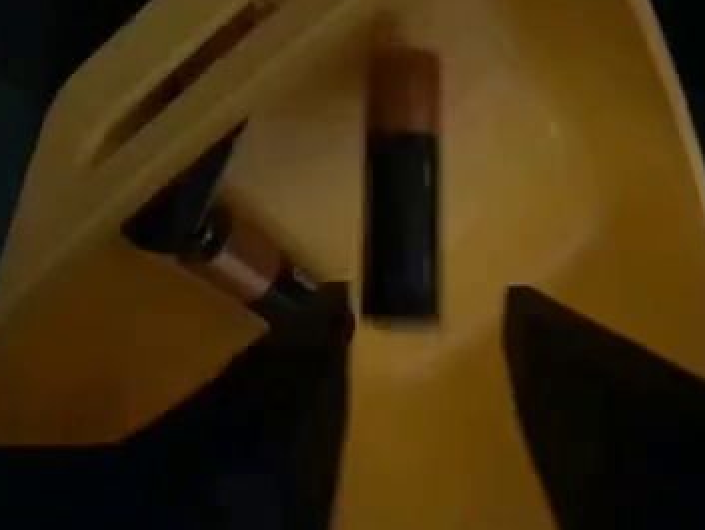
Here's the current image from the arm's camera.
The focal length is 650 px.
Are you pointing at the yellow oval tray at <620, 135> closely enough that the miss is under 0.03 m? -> no
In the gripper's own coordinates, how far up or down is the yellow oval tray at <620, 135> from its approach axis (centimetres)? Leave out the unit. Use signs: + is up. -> 2.1
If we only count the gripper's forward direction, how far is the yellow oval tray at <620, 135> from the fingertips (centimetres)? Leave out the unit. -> 3.9
